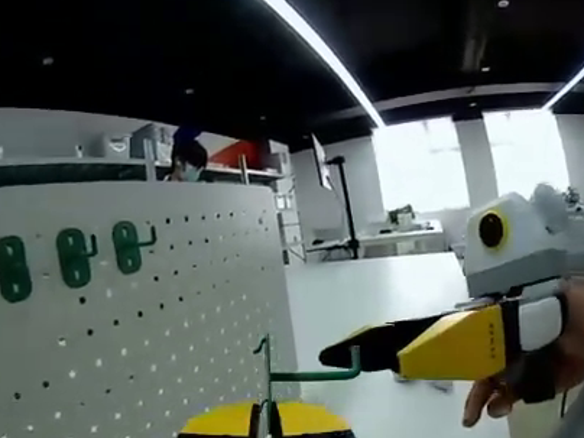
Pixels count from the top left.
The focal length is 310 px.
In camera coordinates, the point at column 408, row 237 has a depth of 129.6 inches.
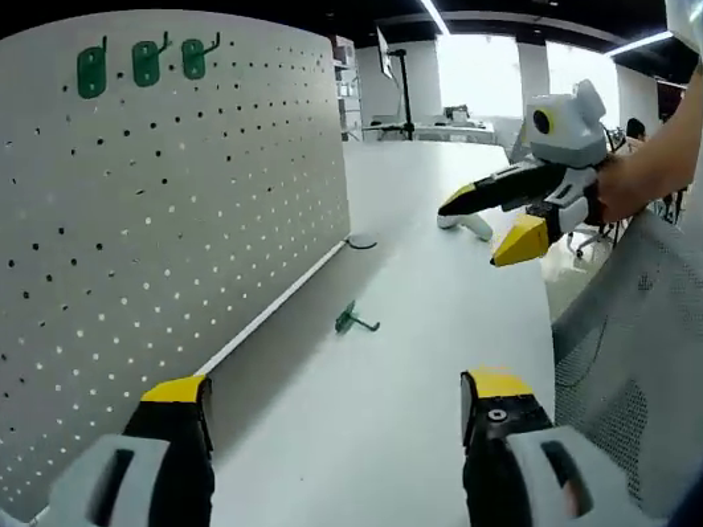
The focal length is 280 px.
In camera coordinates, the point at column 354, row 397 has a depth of 9.6 inches.
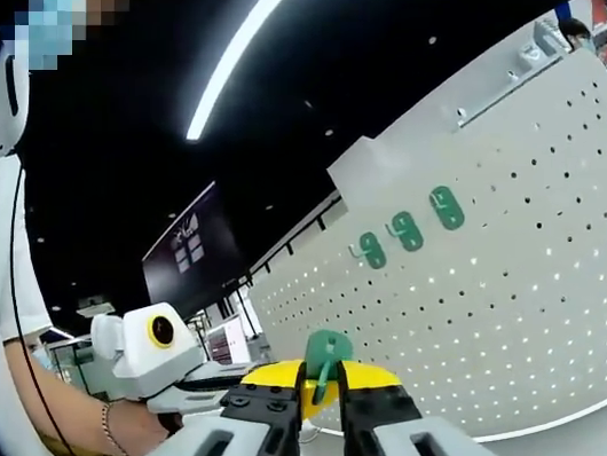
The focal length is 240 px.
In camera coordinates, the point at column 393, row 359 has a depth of 10.5 inches.
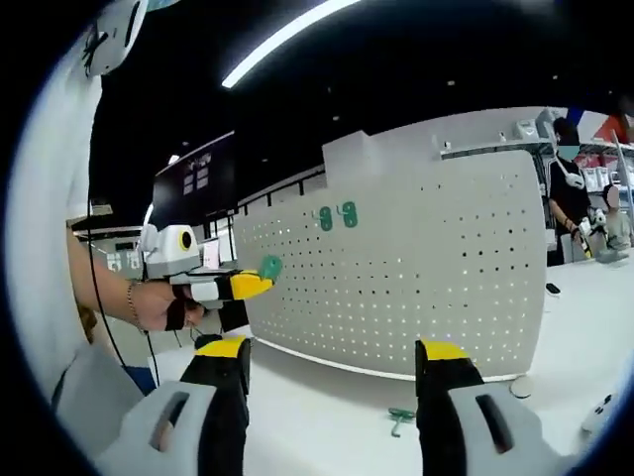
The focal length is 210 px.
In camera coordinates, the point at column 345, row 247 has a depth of 14.7 inches.
